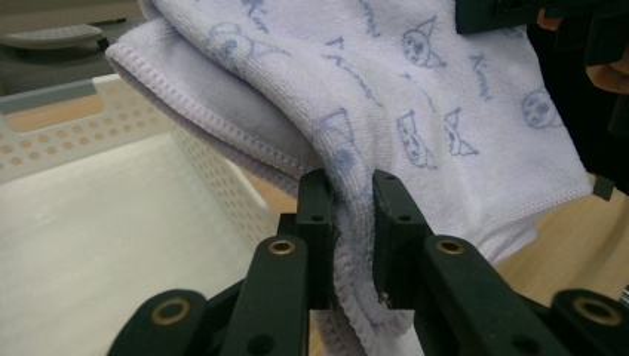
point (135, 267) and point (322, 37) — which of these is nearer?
point (322, 37)

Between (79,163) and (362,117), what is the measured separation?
36.8 centimetres

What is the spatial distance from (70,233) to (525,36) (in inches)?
15.34

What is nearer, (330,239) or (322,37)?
(330,239)

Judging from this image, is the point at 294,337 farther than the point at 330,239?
No

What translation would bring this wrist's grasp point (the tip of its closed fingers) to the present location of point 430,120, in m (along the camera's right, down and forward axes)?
(0.043, -0.032, 0.034)

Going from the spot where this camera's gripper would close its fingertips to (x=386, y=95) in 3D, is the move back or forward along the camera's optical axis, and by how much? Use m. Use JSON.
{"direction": "forward", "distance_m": 0.019}

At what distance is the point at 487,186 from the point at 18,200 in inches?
15.93

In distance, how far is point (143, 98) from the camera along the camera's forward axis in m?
0.360

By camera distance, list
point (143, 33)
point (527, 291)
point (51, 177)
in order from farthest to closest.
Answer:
point (51, 177) > point (527, 291) > point (143, 33)

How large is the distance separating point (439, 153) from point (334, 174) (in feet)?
0.246

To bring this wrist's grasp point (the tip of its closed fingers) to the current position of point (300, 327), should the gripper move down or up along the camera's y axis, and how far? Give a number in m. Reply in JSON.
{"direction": "down", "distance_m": 0.017}

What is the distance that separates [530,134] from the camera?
0.576ft

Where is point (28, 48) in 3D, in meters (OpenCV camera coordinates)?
(-1.282, -0.583, 1.440)

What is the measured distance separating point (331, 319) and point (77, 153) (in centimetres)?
37.4

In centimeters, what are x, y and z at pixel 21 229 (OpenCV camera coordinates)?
(-26.7, 4.8, 29.2)

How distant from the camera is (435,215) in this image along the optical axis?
135 mm

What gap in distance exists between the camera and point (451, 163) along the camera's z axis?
0.520ft

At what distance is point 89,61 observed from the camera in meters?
1.516

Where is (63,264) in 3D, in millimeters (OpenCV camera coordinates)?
(-215, 75, 273)

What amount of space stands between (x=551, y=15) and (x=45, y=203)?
0.425m

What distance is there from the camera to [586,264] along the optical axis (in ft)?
1.088

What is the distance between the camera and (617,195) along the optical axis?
16.24 inches

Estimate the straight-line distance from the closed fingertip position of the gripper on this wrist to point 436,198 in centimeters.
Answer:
4.9

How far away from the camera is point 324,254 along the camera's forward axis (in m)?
0.078

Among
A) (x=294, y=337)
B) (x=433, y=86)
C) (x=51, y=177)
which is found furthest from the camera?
(x=51, y=177)

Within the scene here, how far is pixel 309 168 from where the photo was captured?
112mm
